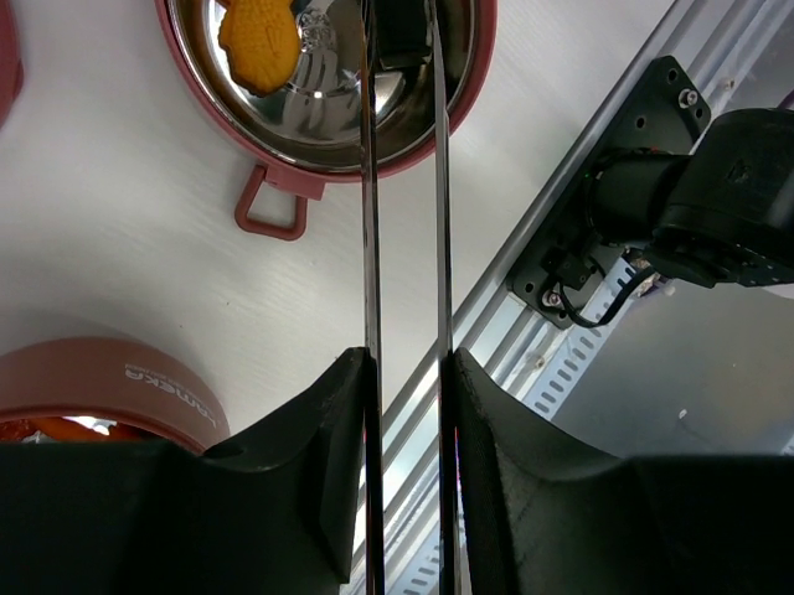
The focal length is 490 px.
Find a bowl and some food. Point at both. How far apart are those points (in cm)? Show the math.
Bowl: at (299, 130), depth ~ 25.9 cm
Food: at (261, 40), depth ~ 22.8 cm
Offset across the image ~ 3.5 cm
Depth offset = 25.9 - 22.8 = 3.1 cm
Distance = sqrt(offset across the image**2 + depth offset**2) = sqrt(3.5**2 + 3.1**2) = 4.7 cm
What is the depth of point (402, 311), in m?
0.324
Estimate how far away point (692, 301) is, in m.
0.429
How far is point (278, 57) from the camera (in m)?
0.232
